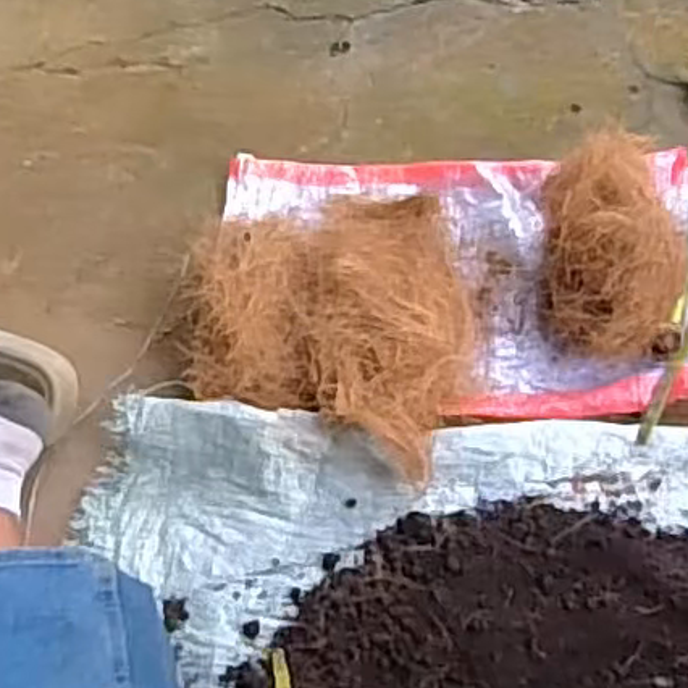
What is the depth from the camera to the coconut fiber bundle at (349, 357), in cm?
84.0
